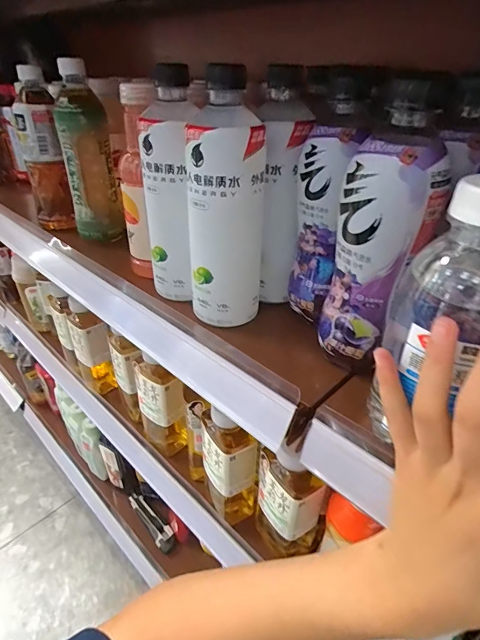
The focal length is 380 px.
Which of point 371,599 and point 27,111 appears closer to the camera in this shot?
point 371,599

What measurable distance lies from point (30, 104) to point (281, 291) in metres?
0.435

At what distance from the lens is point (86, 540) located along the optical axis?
40.27 inches

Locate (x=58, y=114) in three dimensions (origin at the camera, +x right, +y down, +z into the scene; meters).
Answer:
(-0.231, -0.262, 0.490)

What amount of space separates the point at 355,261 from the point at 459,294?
0.262 feet

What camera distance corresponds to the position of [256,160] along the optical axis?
0.991ft

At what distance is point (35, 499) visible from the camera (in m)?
1.121

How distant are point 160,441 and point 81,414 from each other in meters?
0.360

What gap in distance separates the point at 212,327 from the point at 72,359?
0.523 metres

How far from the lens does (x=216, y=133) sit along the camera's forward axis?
0.280m

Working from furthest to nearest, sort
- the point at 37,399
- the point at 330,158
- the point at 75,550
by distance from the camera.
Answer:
the point at 37,399
the point at 75,550
the point at 330,158

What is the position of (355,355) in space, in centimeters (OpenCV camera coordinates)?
(9.0, 2.8, 30.0)

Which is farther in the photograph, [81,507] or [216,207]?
[81,507]

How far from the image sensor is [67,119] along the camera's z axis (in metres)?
0.490

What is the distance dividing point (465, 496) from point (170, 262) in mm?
311

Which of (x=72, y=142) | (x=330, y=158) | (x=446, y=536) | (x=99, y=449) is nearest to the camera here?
(x=446, y=536)

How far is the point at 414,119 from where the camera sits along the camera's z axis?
0.754 ft

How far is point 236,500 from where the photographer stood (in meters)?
0.521

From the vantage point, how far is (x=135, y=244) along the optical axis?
45.3 cm

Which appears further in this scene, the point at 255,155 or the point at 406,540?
the point at 255,155

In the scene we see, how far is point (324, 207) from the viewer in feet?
1.006

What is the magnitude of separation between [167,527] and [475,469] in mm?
806

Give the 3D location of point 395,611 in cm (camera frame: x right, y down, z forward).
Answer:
(8.1, 15.3, 20.1)
